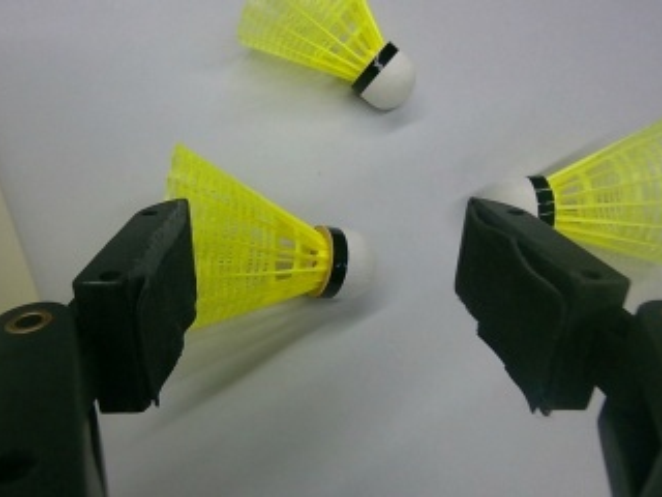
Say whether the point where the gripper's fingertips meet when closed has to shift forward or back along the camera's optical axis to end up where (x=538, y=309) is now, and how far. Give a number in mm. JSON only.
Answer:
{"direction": "back", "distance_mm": 26}

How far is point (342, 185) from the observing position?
0.203 meters

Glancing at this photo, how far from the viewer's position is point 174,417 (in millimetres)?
150

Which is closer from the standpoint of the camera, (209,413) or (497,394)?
(209,413)

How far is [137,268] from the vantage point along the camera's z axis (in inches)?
2.95

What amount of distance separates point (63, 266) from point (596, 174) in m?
0.209

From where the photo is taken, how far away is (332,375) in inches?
6.52

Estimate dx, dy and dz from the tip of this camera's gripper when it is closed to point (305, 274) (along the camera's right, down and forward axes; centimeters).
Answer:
(-0.5, 1.4, 5.0)

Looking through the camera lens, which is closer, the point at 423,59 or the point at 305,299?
the point at 305,299

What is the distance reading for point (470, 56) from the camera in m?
0.254

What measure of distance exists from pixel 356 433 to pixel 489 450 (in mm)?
48

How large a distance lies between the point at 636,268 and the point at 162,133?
221mm

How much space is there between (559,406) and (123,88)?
214 mm

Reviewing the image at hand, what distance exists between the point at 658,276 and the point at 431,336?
11.2 cm

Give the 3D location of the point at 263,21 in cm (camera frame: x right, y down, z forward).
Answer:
(-3.0, -10.0, 19.5)

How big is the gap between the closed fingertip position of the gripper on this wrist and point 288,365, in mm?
75

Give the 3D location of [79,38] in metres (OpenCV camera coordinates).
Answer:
(-0.126, -0.106, 0.215)

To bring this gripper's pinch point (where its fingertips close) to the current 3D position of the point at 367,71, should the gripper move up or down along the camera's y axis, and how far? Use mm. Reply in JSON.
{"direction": "up", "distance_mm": 76}

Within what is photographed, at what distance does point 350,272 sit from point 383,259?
1.30 inches

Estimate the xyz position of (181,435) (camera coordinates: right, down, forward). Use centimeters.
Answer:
(-5.1, 6.3, 14.8)

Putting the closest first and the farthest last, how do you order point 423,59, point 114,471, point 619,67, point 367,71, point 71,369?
point 71,369
point 114,471
point 367,71
point 423,59
point 619,67

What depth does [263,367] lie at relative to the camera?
6.39 inches

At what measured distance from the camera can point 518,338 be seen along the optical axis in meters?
0.088

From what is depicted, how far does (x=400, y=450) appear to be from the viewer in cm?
15.8

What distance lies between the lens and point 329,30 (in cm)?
19.6

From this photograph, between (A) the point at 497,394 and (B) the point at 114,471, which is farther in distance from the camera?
(A) the point at 497,394

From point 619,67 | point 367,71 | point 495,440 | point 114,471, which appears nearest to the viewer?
point 114,471
